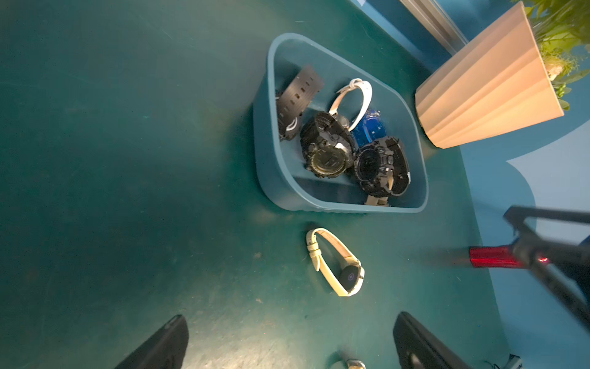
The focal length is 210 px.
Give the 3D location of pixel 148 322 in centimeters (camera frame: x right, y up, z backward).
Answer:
(-10.3, -8.6, -14.7)

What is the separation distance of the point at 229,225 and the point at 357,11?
0.46m

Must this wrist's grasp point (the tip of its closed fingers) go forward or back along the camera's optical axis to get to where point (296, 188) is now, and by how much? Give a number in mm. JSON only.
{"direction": "forward", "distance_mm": 65}

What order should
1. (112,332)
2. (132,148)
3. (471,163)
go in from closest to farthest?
(112,332), (132,148), (471,163)

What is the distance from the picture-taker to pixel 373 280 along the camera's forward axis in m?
0.28

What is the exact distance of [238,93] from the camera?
0.22 meters

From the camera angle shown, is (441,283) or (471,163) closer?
(441,283)

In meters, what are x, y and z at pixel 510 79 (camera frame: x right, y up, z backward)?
(0.352, 0.171, -0.330)

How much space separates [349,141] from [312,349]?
0.750 ft

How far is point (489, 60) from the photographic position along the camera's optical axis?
0.34m

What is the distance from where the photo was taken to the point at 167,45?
0.19 metres

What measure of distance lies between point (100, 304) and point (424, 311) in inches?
16.00

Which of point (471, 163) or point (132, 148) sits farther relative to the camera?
point (471, 163)

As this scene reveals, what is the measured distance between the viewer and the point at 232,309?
17.8cm

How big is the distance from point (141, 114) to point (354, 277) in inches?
9.81

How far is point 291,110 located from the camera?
192 millimetres

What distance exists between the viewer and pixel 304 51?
0.20 metres

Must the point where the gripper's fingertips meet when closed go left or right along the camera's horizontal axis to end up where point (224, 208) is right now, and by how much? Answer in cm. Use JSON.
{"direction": "left", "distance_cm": 6.3}

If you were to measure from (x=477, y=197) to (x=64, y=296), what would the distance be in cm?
76.9

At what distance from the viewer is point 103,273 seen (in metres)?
0.14

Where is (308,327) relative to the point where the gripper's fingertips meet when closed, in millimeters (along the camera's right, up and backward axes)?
(17, -80, -118)

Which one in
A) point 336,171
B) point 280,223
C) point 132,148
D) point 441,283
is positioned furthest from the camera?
point 441,283

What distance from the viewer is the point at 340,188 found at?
10.92 inches

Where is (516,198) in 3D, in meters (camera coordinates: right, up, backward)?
(0.553, -0.011, -0.505)

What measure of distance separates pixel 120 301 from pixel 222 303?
7.0cm

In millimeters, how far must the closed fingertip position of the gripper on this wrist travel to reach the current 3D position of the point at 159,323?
118

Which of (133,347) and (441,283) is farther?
(441,283)
